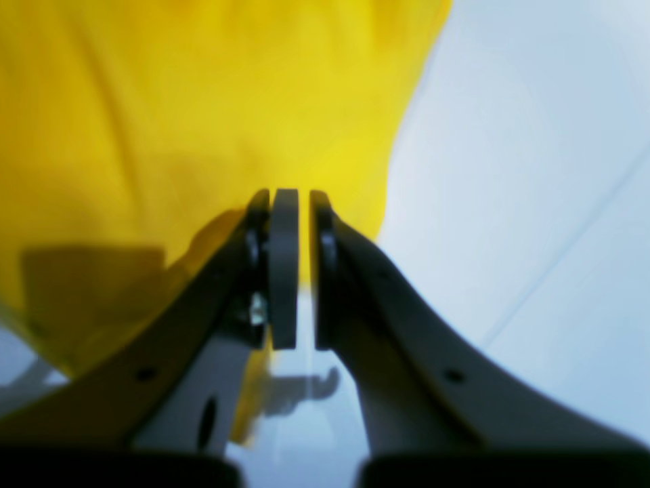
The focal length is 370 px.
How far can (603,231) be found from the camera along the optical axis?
0.254 meters

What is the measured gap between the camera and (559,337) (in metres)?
0.245

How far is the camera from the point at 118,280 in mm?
163

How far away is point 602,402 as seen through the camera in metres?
0.256

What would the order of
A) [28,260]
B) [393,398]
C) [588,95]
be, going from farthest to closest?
[588,95] → [28,260] → [393,398]

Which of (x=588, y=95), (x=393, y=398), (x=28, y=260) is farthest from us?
(x=588, y=95)

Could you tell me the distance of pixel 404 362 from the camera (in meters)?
0.062

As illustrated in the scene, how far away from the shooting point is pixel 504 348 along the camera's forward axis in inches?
9.13

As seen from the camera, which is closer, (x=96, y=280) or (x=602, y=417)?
(x=96, y=280)

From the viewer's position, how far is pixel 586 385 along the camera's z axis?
0.826ft

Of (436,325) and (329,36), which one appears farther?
(329,36)

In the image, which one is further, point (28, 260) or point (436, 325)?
point (28, 260)

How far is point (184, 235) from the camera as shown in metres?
0.171

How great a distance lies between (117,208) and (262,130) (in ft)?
0.253

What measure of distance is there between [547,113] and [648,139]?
8.5 centimetres

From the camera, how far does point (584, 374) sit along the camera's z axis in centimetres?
25.1

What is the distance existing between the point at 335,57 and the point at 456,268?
134mm

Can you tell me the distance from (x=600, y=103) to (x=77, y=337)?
0.329m

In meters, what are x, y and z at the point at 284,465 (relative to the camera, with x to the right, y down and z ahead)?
(-0.022, 0.114, 0.189)

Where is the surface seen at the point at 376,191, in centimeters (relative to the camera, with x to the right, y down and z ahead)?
(2.7, -2.8, 20.2)

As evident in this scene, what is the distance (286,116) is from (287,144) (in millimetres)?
13

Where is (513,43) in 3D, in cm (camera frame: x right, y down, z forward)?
(11.2, -12.0, 23.0)

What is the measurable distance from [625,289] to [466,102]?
16.8 cm
